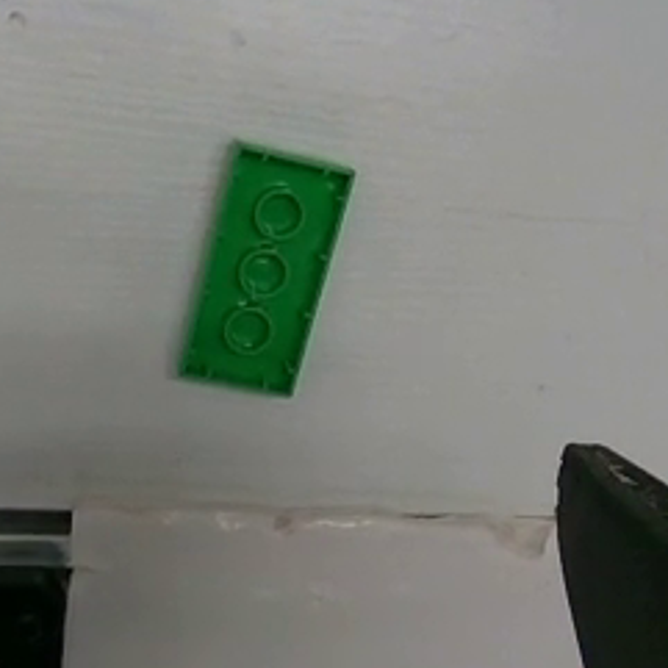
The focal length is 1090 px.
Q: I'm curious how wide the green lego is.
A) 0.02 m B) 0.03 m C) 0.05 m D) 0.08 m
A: B)
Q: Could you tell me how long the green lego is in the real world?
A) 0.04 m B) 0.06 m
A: B)
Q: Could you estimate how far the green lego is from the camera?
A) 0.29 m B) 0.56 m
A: A)
